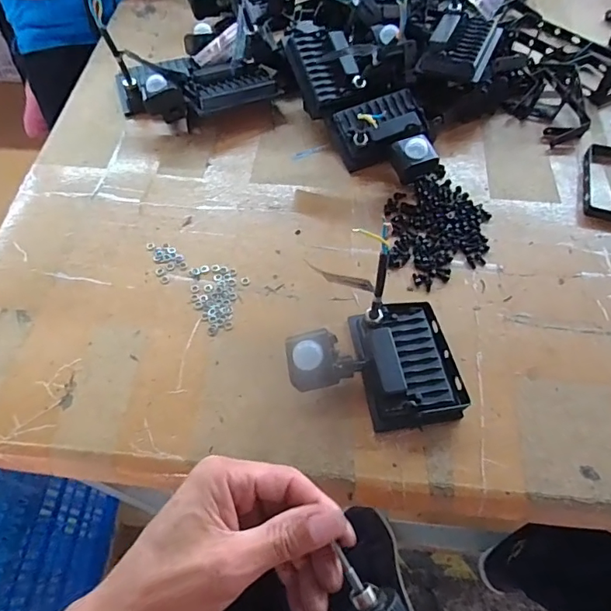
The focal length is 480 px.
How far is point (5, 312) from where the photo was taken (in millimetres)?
455

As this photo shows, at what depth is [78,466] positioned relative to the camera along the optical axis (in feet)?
1.255

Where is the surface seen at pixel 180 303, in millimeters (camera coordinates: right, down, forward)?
(-118, -2, 460)

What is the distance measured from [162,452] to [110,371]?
90 millimetres

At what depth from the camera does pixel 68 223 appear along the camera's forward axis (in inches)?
20.01

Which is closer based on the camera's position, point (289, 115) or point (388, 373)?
point (388, 373)

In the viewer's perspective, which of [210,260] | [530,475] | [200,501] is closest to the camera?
[200,501]

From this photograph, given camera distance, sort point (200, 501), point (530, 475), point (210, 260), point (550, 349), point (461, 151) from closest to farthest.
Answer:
point (200, 501)
point (530, 475)
point (550, 349)
point (210, 260)
point (461, 151)

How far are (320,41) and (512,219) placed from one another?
0.981 feet

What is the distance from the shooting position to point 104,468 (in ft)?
1.253

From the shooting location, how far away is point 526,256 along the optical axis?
484 millimetres

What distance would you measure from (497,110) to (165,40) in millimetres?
452

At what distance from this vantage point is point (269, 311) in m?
0.455

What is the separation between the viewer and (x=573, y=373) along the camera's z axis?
0.419m

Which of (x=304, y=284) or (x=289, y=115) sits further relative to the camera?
(x=289, y=115)

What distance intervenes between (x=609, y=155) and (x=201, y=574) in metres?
0.595

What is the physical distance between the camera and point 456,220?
0.502 m

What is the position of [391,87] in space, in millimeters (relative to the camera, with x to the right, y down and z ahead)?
(103, -262, 585)

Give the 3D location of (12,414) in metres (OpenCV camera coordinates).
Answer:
(-0.241, 0.089, 0.399)

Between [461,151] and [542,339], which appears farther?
[461,151]

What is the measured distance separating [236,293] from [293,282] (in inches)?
2.21

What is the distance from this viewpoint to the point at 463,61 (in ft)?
1.770

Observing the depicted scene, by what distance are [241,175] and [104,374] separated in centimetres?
26.2
